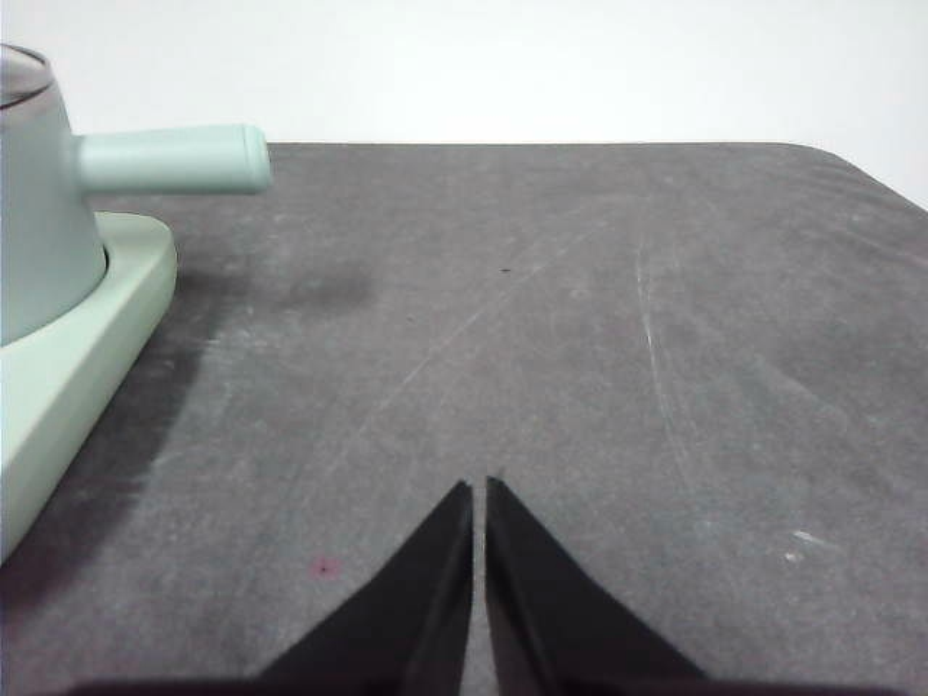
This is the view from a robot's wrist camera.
how far is the lid at 31,83 off the gripper centerline, left or right (cm)?

Left by 18.2 cm.

How big a vertical shift, in the gripper frame, aims the gripper at the lid at 31,83 (cm)?

Up by 7.6 cm.

In gripper-forward terms, how far away is the lid at 31,83 from the tips (cm)?

Approximately 18.3 cm.

